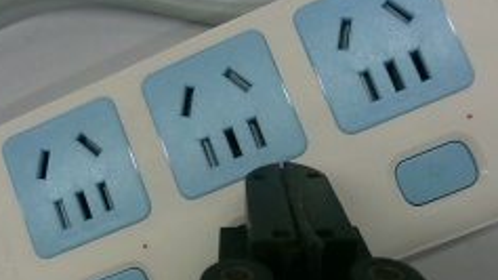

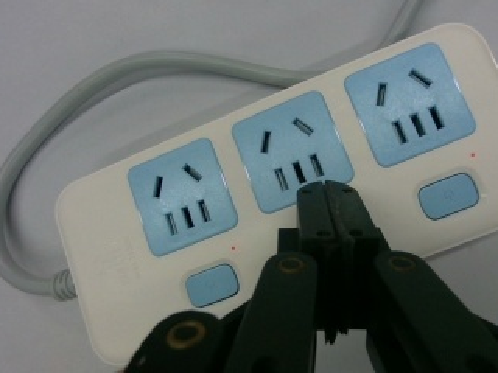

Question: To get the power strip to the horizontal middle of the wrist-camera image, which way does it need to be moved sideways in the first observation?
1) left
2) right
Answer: 1) left

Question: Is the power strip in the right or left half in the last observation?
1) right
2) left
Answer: 1) right

